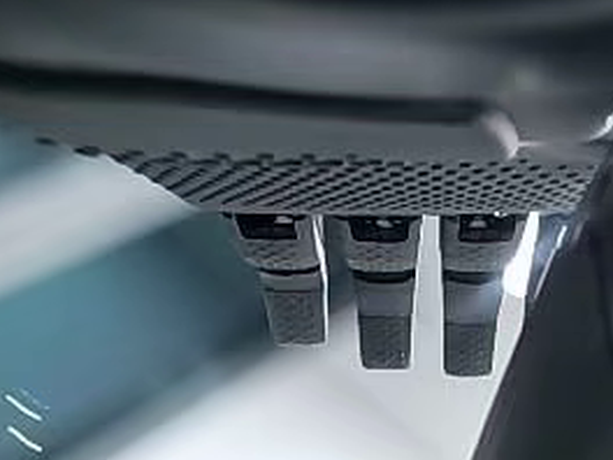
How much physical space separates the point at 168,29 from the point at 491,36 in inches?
0.95

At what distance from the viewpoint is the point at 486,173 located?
0.08 metres

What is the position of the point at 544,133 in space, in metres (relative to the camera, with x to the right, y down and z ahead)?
(0.021, -0.009, 0.061)

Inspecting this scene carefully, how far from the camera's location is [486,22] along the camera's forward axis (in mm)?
53

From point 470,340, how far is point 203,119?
134 millimetres

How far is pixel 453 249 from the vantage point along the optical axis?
154 mm

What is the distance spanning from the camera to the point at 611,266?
0.07 metres

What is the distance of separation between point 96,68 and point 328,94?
0.02 m

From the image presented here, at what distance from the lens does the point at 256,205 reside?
107 millimetres

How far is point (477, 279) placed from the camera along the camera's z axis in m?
0.17

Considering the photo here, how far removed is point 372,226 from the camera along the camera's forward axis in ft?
0.47

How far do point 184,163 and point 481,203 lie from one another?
3.8 centimetres

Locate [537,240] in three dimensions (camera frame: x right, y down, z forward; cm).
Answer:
(5.3, 0.2, 15.7)

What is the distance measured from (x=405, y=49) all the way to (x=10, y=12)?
30 millimetres

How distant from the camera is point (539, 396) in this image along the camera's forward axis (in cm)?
7.5

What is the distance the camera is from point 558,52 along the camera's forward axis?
2.12 inches

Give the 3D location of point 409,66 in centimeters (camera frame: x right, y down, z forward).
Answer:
(0.8, -1.3, 5.7)
